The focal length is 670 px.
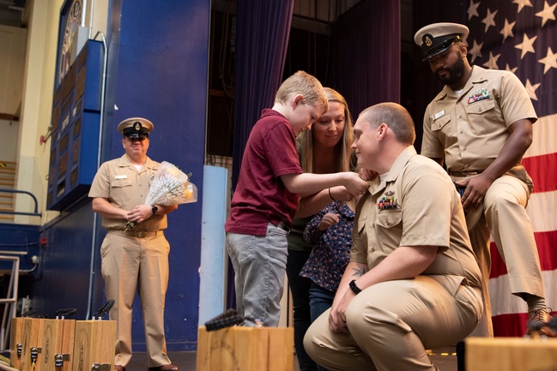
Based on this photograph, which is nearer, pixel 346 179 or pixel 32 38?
pixel 346 179

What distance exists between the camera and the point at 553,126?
5.32 metres

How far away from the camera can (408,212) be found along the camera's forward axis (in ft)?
5.98

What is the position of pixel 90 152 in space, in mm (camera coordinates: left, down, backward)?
(1502, -263, -5535)

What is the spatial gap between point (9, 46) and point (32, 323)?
34.0ft

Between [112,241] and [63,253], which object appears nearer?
[112,241]

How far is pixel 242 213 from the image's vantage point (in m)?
2.28

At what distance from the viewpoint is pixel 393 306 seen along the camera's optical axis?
1.72 metres

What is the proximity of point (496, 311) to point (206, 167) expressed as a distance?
2795 mm

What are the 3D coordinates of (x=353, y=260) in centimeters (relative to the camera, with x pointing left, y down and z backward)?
(-24, 24, -214)

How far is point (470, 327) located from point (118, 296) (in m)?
2.57

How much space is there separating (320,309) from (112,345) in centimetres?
70

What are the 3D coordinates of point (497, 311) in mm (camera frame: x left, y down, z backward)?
(-1907, 1101, -5780)

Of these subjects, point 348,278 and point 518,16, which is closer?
point 348,278

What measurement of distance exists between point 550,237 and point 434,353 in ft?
4.37

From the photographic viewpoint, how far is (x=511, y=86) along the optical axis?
243cm

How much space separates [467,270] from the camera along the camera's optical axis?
189 centimetres

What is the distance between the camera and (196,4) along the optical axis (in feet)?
18.8

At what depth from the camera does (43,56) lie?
32.0 feet

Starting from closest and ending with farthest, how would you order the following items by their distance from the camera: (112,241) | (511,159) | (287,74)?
(511,159)
(112,241)
(287,74)

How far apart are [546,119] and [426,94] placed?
7.05 ft

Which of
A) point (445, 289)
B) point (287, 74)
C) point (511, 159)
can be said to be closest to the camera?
point (445, 289)

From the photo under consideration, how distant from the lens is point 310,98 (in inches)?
91.1
